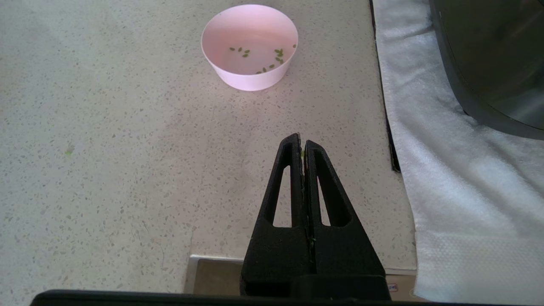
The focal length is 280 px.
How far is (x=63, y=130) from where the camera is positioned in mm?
341

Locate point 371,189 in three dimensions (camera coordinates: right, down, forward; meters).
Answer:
(0.109, 0.038, 0.310)

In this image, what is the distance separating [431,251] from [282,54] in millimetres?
297

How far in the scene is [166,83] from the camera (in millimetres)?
369

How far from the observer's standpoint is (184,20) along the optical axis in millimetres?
421

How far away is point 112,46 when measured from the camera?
15.62 inches

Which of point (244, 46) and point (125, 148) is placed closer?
point (125, 148)

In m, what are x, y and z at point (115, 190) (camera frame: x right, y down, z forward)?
(-0.176, 0.040, 0.308)

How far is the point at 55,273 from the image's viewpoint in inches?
10.76

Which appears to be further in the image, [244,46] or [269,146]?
[244,46]

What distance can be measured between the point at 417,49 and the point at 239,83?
0.829ft

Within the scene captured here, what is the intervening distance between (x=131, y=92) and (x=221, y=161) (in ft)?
0.528

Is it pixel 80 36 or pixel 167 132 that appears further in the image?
pixel 80 36

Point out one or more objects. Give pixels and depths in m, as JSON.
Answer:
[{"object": "white cloth", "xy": [459, 178], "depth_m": 0.302}, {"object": "pink bowl", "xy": [249, 46], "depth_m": 0.393}]

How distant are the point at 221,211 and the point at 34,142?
0.248 meters

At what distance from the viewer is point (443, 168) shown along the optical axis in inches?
12.18

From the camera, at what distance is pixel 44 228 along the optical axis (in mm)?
292

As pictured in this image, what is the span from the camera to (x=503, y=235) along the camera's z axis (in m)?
0.284
